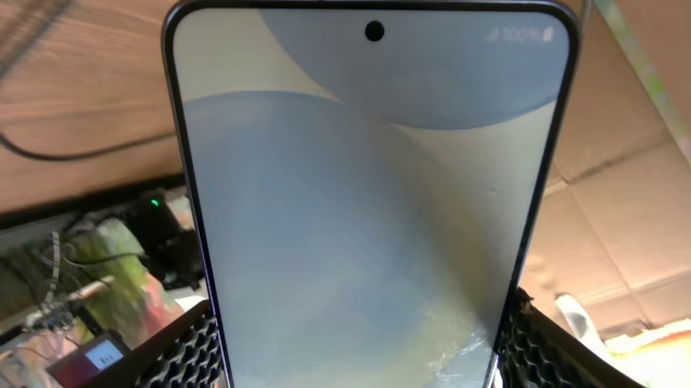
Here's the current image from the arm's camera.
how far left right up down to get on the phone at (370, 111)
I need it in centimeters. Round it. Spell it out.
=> one centimetre to the right, six centimetres up
